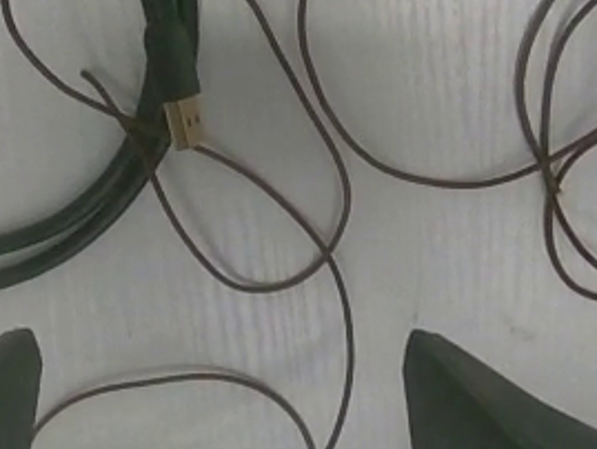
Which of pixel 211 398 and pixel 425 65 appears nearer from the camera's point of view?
pixel 425 65

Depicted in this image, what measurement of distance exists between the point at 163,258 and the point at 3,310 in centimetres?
5.1

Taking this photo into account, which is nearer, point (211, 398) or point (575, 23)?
point (575, 23)

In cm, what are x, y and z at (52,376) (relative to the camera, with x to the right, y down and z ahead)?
(-7.5, 4.6, 25.6)

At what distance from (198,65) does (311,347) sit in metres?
0.087

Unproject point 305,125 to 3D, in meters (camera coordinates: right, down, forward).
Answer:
(0.001, -0.026, 0.235)

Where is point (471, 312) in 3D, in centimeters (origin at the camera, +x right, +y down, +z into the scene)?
(4.8, 2.5, 24.9)

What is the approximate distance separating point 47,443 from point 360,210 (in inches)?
4.77

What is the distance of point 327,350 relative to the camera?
0.830 feet

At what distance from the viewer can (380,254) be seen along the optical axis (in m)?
0.245

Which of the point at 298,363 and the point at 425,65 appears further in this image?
the point at 298,363

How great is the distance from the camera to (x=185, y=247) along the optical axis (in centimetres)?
24.5

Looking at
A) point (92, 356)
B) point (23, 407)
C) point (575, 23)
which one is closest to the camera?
point (23, 407)

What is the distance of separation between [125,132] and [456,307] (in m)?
0.104

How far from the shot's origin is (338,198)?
24.1cm

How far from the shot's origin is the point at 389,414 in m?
0.258

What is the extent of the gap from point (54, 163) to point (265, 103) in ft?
0.200

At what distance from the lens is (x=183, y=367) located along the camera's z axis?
25.5 cm

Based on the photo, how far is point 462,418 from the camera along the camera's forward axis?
0.369ft

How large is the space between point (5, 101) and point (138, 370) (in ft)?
0.285

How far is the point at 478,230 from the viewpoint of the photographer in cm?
24.3

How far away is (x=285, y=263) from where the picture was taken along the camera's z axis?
246mm

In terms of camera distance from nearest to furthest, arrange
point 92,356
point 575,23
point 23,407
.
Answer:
point 23,407 < point 575,23 < point 92,356
